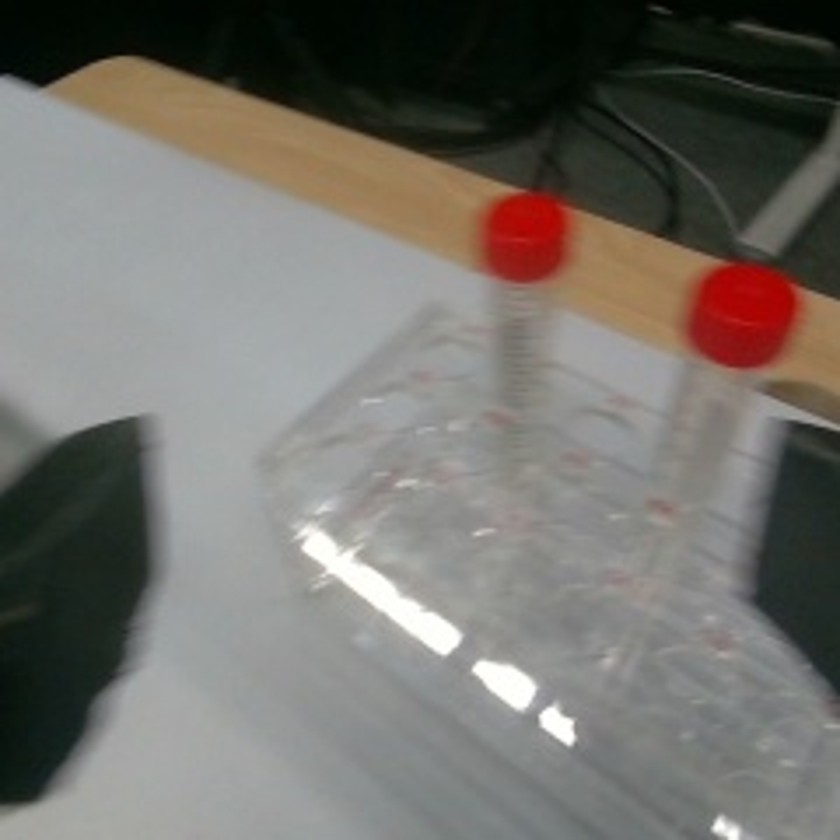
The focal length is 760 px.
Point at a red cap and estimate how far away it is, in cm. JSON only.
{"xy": [747, 306], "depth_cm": 14.4}
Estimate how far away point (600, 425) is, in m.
0.20
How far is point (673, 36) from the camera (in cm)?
184.4
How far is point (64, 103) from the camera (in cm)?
50.1
